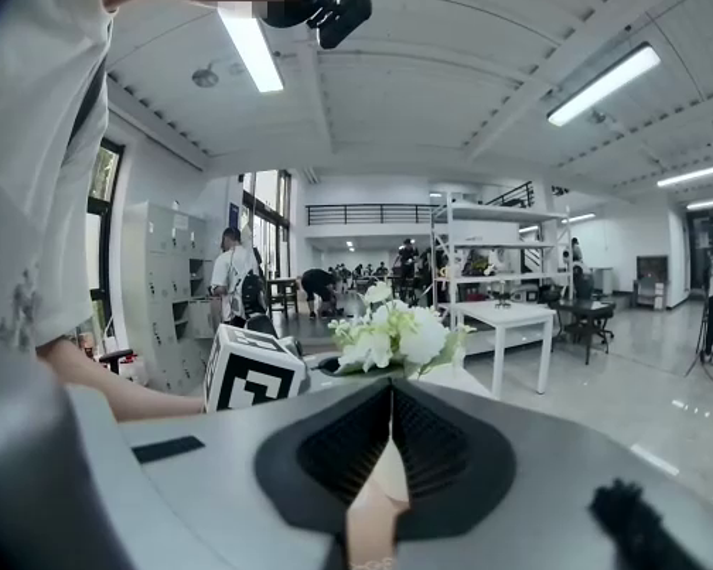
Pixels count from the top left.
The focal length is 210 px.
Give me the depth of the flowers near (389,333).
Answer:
Estimated at 9.1 inches.
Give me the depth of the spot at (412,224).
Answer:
Estimated at 176.5 inches.
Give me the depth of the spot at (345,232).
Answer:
Estimated at 182.6 inches.
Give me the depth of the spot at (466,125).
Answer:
Estimated at 78.4 inches.
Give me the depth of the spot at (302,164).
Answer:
Estimated at 104.9 inches.
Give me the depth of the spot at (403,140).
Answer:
Estimated at 99.2 inches.
